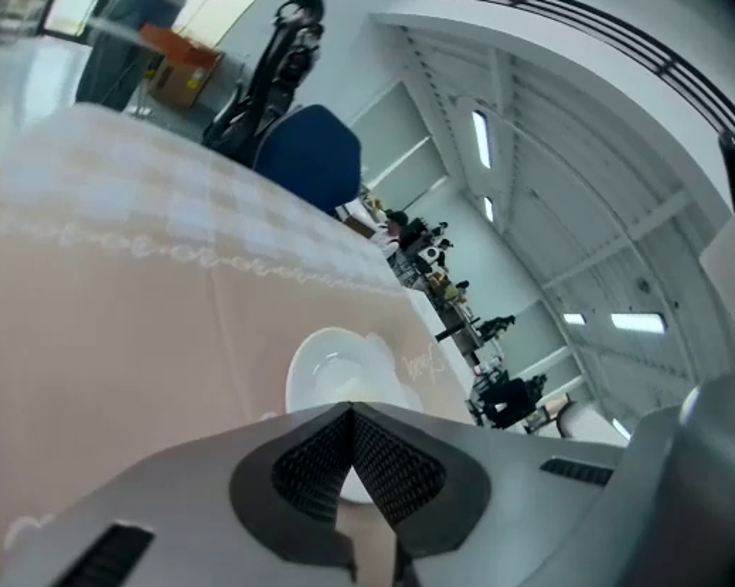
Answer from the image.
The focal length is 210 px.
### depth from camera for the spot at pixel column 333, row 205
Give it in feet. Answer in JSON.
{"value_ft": 3.1}

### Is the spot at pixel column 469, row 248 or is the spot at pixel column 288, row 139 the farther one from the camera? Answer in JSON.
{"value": "spot at pixel column 469, row 248"}

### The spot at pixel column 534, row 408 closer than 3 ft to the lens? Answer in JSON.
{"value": false}

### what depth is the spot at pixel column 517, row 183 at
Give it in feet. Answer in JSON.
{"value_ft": 10.2}

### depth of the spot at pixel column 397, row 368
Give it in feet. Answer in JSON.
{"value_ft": 0.9}

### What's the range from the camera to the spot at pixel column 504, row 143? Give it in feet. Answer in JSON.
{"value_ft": 8.2}

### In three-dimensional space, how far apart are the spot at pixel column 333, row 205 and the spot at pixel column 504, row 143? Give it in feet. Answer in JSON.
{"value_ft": 10.5}

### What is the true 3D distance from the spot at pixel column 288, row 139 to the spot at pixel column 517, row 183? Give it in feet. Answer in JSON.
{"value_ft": 13.2}

